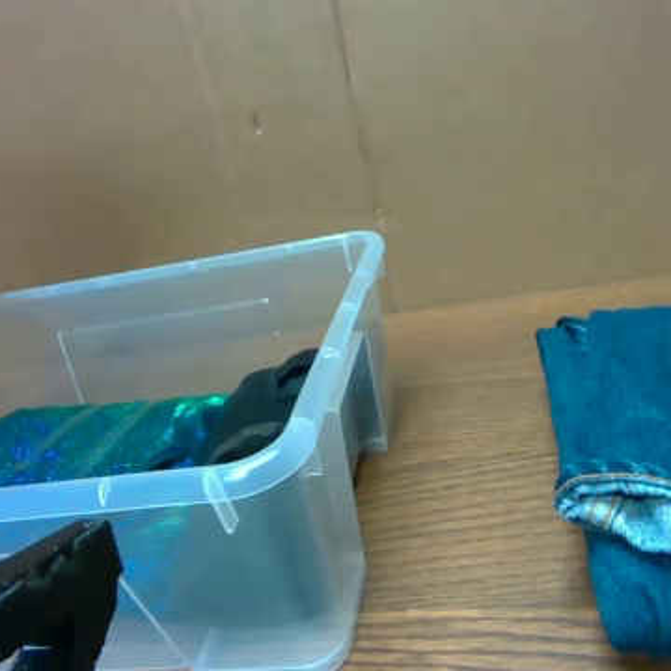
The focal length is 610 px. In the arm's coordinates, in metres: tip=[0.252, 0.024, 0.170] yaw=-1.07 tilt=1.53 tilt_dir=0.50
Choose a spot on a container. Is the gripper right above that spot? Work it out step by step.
Container: at (239, 599)
Going straight down, the gripper lands: below the image
Offset right in the image ≈ -0.093 m
Offset up in the image ≈ 0.107 m
Image right, in the arm's axes = (cos(yaw), sin(yaw)) = (cos(-1.07), sin(-1.07)) = (0.480, -0.877)
Image up, in the arm's axes = (-sin(yaw), cos(yaw)) = (0.877, 0.480)
Move = offset right × image right + offset up × image up = -0.093 × (0.480, -0.877) + 0.107 × (0.877, 0.480) = (0.049, 0.133) m
New position = tip + move = (0.252, 0.024) + (0.049, 0.133) = (0.301, 0.157) m
Length of the move = √(0.049² + 0.133²) = 0.142 m
Lined up (within 0.02 m)? 0.142 ≥ 0.02, so no
